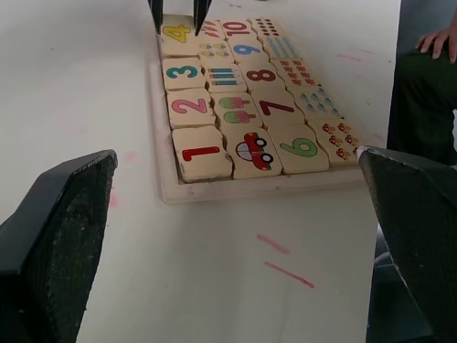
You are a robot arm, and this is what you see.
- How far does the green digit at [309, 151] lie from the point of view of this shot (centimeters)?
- 20.4 centimeters
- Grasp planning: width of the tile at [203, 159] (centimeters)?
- 2.6 centimeters
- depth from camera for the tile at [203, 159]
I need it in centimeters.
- 19.0 centimeters
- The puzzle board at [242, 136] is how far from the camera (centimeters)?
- 20.8 centimeters
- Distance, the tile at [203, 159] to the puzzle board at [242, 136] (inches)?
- 1.2 inches
